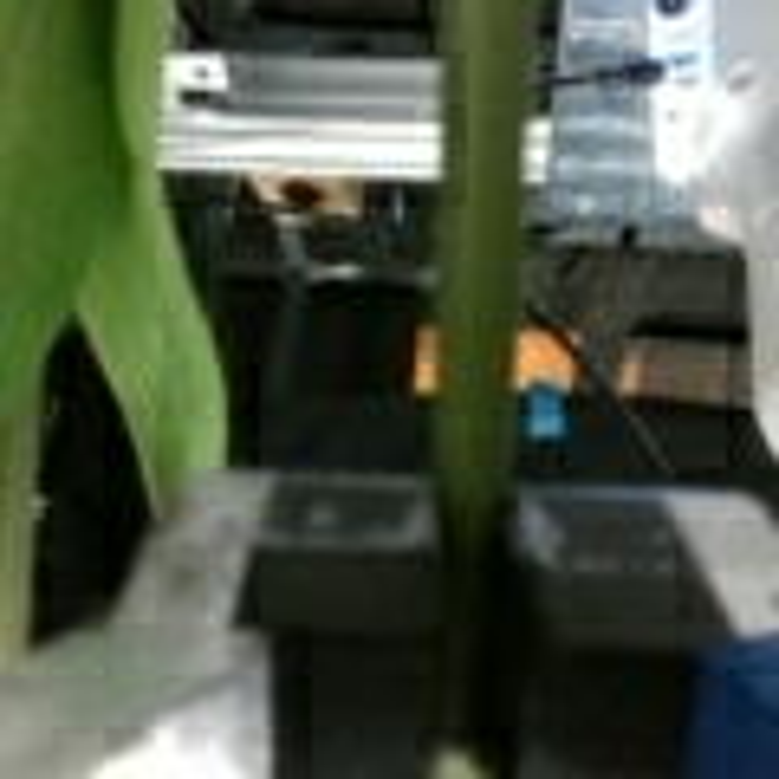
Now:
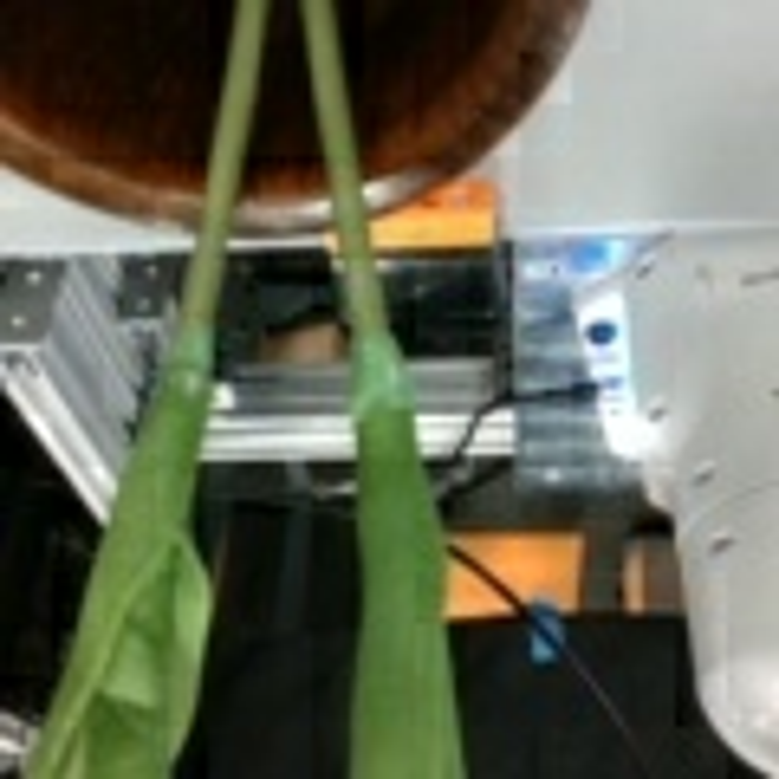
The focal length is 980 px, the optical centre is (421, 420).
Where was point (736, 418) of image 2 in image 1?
out of view
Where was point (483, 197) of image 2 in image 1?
out of view
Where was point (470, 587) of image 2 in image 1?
hidden
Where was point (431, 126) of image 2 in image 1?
out of view
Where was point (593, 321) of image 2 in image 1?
out of view
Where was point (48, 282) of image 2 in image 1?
out of view
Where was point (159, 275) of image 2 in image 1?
out of view
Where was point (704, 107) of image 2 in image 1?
out of view
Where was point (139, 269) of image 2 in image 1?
out of view
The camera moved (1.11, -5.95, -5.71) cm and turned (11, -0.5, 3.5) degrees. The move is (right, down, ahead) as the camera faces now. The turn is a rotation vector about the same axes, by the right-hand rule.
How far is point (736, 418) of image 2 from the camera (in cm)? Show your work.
Same point in image 1: out of view, so can't triangulate
Depth by eye ≈ 42.8 cm
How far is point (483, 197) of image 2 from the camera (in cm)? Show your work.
Same point in image 1: out of view, so can't triangulate
Depth by eye ≈ 32.3 cm
